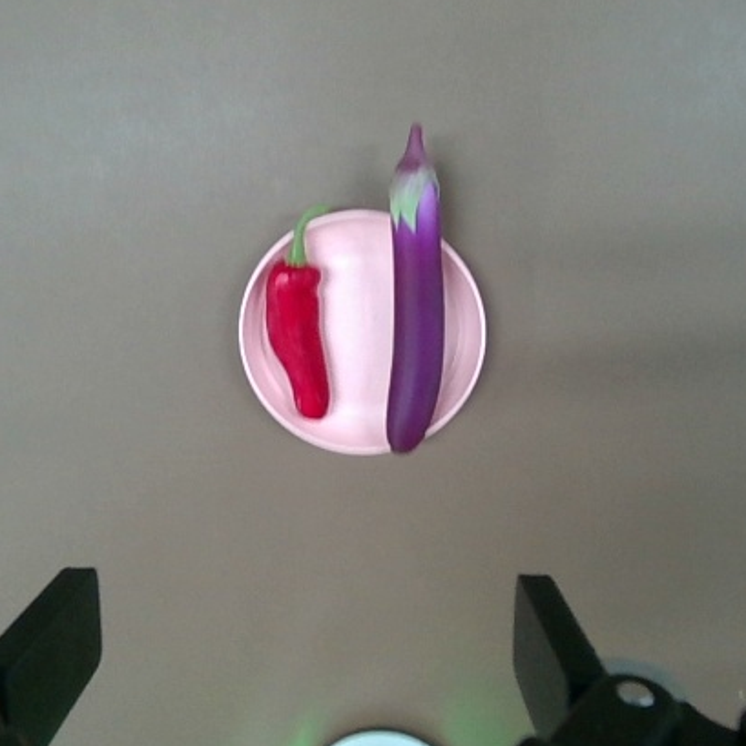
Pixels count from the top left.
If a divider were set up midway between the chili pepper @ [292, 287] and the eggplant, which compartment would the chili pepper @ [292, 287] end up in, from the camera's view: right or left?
left
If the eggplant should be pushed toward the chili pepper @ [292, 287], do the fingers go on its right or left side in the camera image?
right
